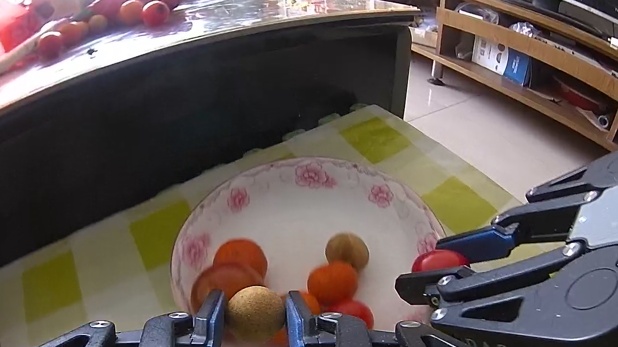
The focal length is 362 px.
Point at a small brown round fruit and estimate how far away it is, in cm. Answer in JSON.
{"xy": [256, 312], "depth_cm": 13.8}
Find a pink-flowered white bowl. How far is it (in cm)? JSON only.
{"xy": [307, 199], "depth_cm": 28.1}
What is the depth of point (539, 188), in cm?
14.5
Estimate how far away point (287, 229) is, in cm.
26.8
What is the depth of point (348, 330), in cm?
9.5
